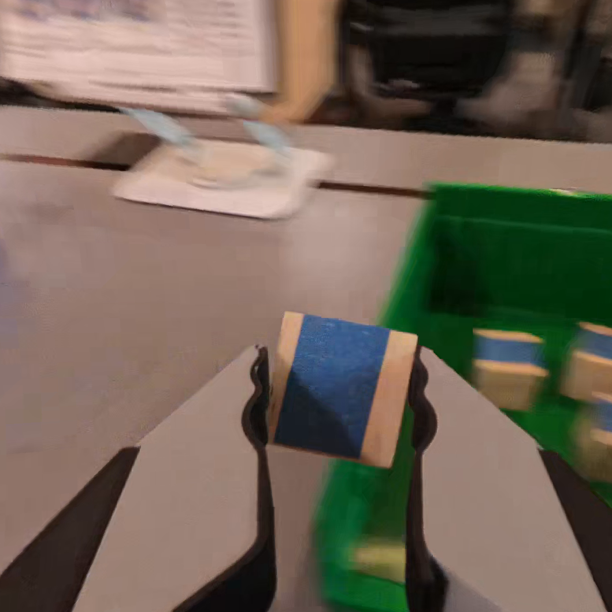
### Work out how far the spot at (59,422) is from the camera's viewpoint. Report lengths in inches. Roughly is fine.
14

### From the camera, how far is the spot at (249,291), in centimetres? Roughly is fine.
45

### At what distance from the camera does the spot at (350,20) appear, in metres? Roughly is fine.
2.54

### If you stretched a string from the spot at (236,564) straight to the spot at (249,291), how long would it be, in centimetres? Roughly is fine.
39

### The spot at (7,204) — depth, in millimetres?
630

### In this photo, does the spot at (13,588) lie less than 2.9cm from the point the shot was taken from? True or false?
false

